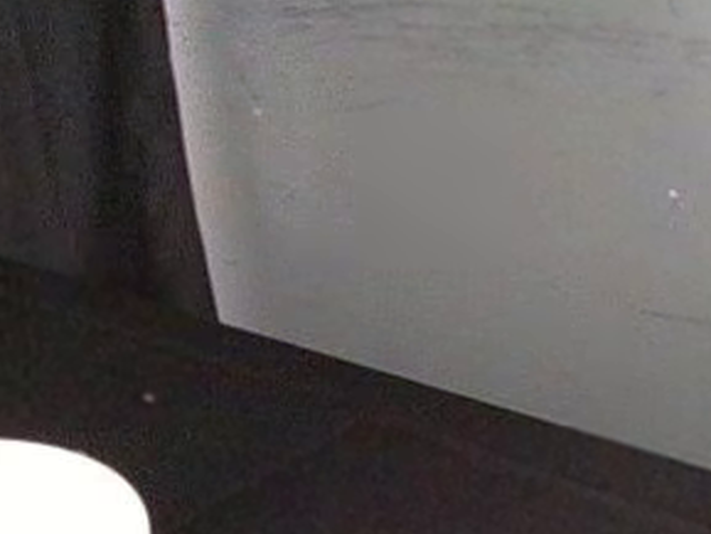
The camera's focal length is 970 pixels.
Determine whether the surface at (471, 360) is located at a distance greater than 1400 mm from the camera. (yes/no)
no

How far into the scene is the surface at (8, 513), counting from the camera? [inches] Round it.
11 in

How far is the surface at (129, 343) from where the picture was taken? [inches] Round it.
22 in

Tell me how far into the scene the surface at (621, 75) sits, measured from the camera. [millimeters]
697 mm

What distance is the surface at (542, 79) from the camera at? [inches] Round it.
29 in

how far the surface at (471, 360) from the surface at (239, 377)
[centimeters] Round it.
39 cm

